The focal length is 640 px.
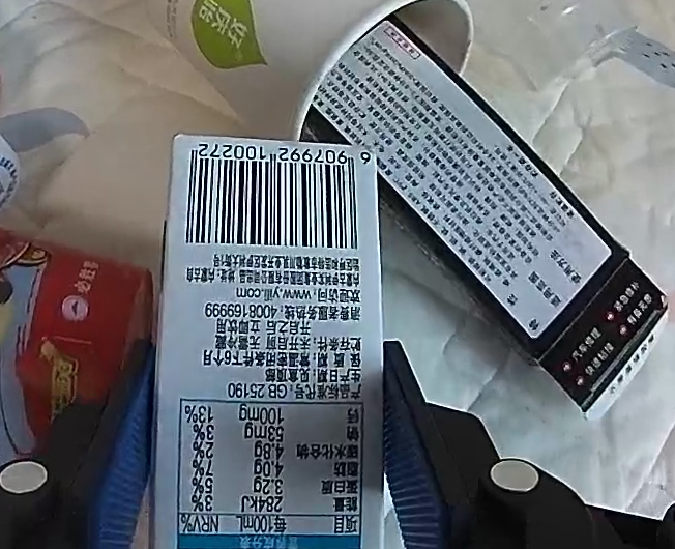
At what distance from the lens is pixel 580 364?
0.17 m

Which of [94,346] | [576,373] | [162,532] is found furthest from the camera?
[576,373]

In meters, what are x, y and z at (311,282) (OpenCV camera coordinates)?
(-0.005, 0.001, 0.115)

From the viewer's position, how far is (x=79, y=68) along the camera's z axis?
21.3 cm

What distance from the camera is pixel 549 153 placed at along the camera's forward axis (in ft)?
0.67

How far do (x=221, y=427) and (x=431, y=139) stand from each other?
0.10 meters

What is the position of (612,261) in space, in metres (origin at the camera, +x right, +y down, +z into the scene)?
(0.079, -0.002, 0.172)

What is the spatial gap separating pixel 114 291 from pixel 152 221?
64 mm

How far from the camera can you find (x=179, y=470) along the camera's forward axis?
4.15 inches

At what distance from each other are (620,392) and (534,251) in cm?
4.9

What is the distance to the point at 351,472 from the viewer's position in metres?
0.11

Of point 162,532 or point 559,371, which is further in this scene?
point 559,371

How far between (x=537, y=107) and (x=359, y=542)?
163 millimetres

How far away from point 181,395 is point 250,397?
0.01 m

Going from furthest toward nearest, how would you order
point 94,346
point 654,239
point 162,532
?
point 654,239
point 94,346
point 162,532

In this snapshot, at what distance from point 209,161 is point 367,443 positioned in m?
0.06

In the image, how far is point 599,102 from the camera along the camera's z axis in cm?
21.2

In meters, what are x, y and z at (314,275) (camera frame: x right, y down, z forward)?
(-0.004, 0.000, 0.116)

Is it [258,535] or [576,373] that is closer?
[258,535]

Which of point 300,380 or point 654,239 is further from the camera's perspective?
point 654,239

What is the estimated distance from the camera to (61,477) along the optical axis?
80 mm

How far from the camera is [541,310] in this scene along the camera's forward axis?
16.9cm

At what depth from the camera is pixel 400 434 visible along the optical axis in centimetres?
10.3
